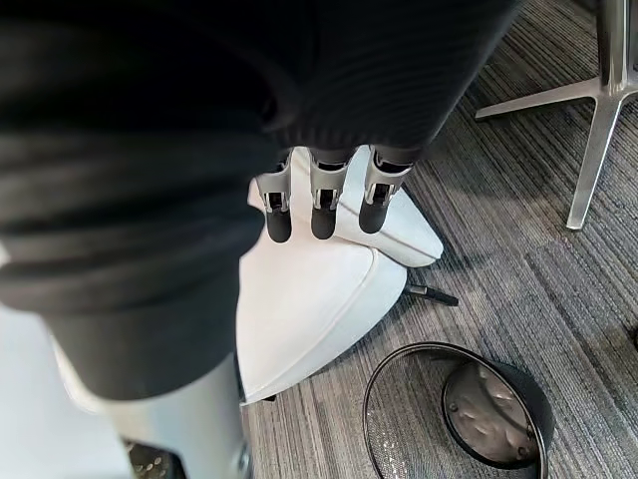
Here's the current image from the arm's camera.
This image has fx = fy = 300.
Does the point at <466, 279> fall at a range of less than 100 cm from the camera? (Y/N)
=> Y
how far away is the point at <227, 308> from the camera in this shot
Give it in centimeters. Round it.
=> 7 cm
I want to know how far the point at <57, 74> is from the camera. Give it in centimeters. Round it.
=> 4 cm
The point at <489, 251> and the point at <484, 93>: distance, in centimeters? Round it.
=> 37 cm
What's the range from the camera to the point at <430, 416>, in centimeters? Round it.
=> 61 cm
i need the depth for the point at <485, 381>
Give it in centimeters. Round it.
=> 55 cm
